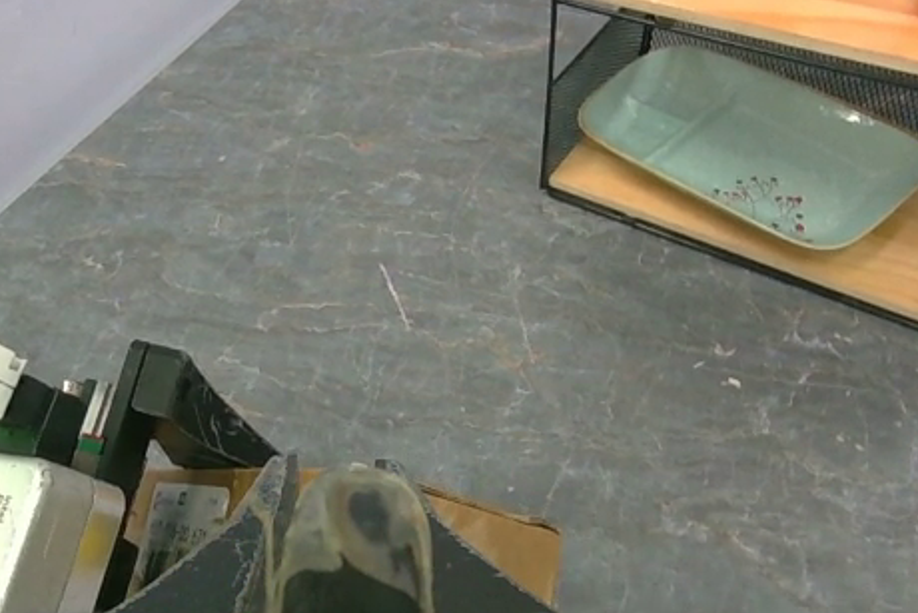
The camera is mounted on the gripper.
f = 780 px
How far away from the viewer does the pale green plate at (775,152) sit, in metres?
Roughly 0.547 metres.

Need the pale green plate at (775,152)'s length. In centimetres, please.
Estimated 21.8 centimetres.

